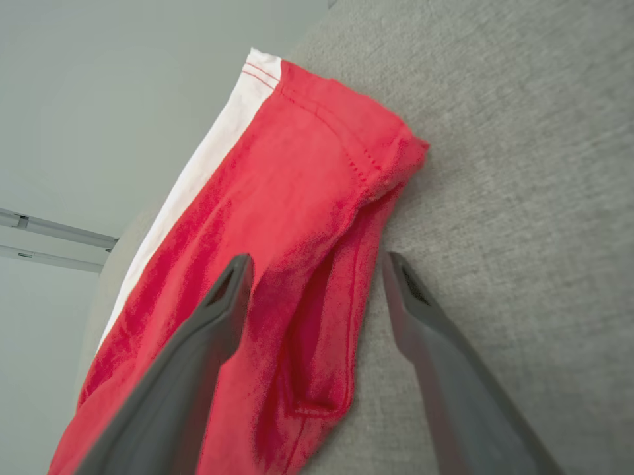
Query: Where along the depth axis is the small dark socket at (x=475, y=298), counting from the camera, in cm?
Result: not found
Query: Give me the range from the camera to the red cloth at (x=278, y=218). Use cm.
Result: 14.1 cm
